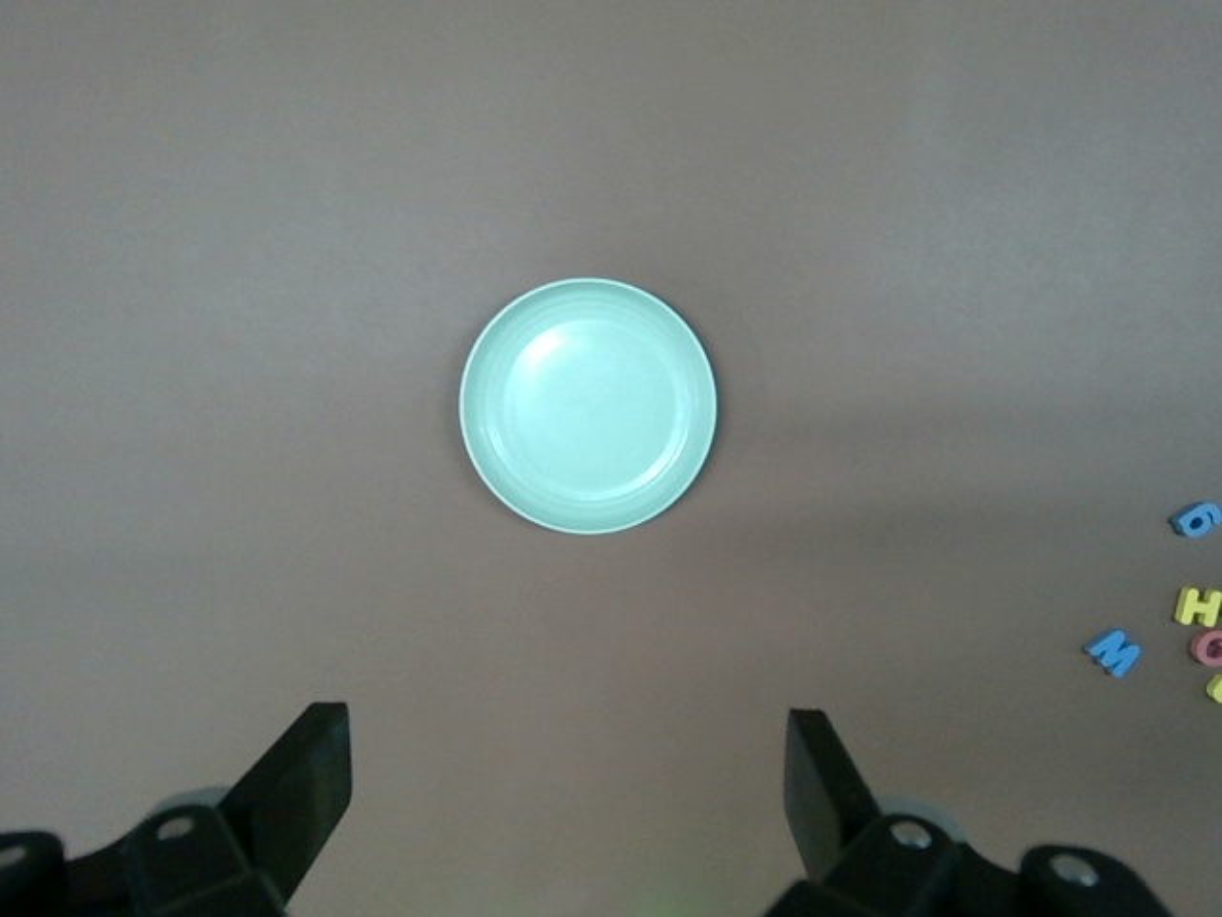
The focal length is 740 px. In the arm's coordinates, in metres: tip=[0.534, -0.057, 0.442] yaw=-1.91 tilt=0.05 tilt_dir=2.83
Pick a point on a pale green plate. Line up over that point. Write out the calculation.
Pale green plate: pixel (587, 402)
Where the gripper would land: (604, 470)
Error right in the picture ≈ -0.012 m
Error up in the picture ≈ 0.056 m
Picture right, in the arm's axes = (cos(yaw), sin(yaw)) = (cos(-1.91), sin(-1.91)) = (-0.333, -0.943)
Picture up, in the arm's axes = (-sin(yaw), cos(yaw)) = (0.943, -0.333)
Move = error right × picture right + error up × picture up = -0.012 × (-0.333, -0.943) + 0.056 × (0.943, -0.333) = (0.057, -0.007) m
Target = tip + move = (0.534, -0.057) + (0.057, -0.007) = (0.591, -0.064) m
Distance to move = √(0.057² + (-0.007)²) = 0.057 m
Lined up before moving (within 0.02 m)? 0.057 ≥ 0.02, so no
